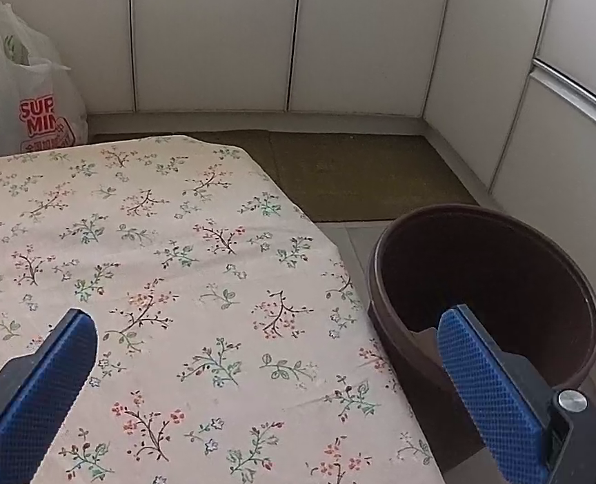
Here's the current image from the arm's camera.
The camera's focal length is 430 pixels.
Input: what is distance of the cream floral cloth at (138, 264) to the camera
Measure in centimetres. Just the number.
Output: 39.0
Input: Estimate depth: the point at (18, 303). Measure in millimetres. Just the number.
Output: 333
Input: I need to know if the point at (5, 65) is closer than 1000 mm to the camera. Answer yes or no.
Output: yes
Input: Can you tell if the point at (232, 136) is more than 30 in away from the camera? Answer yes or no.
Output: yes
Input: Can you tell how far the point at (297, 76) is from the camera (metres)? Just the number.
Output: 1.035
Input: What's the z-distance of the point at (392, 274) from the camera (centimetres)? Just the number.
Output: 47.2
